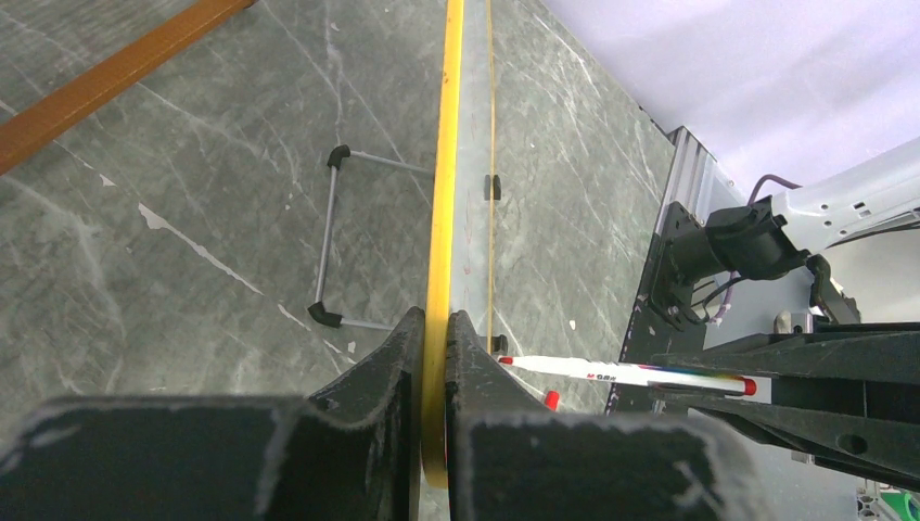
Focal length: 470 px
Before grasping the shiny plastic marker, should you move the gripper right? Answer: Yes
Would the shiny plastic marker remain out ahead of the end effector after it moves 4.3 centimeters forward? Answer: No
